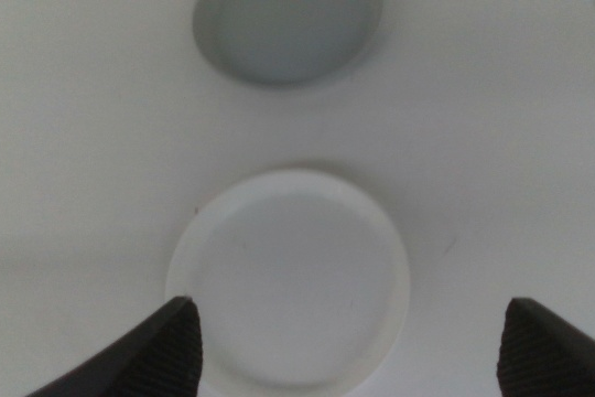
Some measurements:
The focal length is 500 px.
How far does the hand have to reach forward to get level with the white bowl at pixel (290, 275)?
roughly 250 millimeters

Looking at this frame, should the TCP go left to align with the white bowl? Answer yes or no.
yes

